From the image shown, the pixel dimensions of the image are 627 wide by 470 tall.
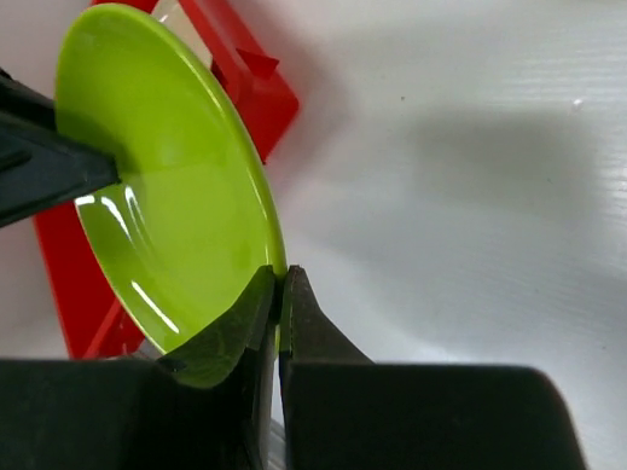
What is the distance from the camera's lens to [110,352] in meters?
0.527

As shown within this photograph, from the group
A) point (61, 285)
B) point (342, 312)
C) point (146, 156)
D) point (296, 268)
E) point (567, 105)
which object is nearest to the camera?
point (296, 268)

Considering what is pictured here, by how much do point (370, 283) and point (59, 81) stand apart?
23.2 centimetres

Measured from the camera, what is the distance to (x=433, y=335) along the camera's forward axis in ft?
1.015

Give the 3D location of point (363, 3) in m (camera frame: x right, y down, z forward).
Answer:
(0.036, -0.169, 0.339)

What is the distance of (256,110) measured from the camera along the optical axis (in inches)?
13.96

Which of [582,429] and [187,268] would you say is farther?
[582,429]

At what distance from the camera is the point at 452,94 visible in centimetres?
29.3

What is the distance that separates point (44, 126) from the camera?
0.221m

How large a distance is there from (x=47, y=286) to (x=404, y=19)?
65.5cm

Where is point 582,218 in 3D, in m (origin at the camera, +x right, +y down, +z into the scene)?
(0.139, -0.009, 0.246)

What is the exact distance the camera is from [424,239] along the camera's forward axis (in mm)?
311

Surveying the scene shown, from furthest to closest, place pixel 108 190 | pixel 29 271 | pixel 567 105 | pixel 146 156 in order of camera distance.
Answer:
pixel 29 271 > pixel 567 105 > pixel 108 190 > pixel 146 156

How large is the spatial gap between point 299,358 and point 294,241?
1.043ft

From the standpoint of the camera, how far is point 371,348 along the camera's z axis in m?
0.344

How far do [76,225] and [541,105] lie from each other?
0.620 metres

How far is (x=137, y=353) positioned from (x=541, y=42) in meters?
0.543

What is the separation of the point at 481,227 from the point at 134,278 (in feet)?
0.645

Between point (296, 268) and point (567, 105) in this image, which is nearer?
point (296, 268)

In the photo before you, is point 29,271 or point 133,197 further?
point 29,271

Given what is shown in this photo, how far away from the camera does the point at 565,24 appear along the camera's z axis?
248 millimetres

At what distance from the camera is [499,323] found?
0.914 ft

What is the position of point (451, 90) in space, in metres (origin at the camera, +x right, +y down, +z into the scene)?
(0.086, -0.090, 0.294)
